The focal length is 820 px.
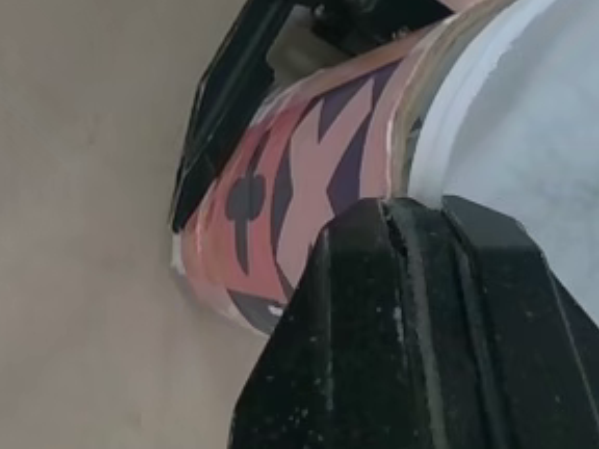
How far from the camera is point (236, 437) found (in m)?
0.063

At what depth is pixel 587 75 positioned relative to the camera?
0.356 ft

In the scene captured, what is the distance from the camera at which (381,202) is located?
0.310ft

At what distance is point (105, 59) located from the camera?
23.5cm

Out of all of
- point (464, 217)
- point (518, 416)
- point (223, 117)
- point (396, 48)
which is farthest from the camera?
point (223, 117)

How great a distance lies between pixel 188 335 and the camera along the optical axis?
0.249 m

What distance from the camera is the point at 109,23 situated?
0.768ft

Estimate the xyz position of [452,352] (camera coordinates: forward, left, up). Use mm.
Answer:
(67, -12, -10)

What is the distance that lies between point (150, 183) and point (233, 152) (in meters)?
0.042

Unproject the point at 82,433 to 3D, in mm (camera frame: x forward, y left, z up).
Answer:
(241, 62, -59)

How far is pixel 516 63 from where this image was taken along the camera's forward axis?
0.105 meters

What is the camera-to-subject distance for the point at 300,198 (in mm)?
138

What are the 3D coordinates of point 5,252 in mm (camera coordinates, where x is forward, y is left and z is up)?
(230, 81, -7)

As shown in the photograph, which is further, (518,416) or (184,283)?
(184,283)

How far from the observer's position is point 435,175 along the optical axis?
99 mm

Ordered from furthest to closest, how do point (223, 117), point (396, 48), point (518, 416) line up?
1. point (223, 117)
2. point (396, 48)
3. point (518, 416)

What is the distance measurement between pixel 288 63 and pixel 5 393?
12.2 cm

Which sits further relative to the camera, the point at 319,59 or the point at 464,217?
the point at 319,59

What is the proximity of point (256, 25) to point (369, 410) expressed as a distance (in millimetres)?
165

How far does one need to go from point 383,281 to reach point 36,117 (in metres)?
0.181

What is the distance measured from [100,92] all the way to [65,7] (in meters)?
0.026

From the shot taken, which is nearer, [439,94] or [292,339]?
[292,339]
